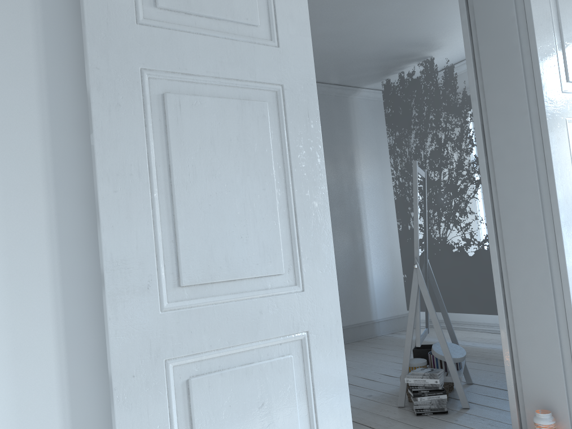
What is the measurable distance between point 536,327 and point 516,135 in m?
0.90

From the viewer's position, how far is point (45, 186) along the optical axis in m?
1.17

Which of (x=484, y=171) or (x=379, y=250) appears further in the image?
(x=379, y=250)

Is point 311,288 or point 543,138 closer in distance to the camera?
point 311,288

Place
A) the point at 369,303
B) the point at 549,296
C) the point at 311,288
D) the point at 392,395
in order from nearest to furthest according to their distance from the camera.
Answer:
the point at 311,288 < the point at 549,296 < the point at 392,395 < the point at 369,303

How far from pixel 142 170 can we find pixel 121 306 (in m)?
0.33

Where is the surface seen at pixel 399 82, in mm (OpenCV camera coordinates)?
(1215, -1411, 5390)

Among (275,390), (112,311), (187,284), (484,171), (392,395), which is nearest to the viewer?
(112,311)

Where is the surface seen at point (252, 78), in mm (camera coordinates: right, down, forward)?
(-94, -385, 1423)

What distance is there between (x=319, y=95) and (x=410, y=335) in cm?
327

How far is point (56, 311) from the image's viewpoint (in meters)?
1.15

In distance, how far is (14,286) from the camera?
1.11 meters

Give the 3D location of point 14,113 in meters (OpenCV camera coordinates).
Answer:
(-0.62, -0.23, 1.15)

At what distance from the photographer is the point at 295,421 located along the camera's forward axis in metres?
1.36

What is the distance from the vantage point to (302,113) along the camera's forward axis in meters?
1.50

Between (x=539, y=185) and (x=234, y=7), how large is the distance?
5.33 ft

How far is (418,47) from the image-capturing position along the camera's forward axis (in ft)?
15.6

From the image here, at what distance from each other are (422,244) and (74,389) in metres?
2.57

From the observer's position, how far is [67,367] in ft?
3.75

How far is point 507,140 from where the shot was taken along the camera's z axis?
7.87 ft

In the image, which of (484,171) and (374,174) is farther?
(374,174)

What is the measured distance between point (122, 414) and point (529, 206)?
1973mm

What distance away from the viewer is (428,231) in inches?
202
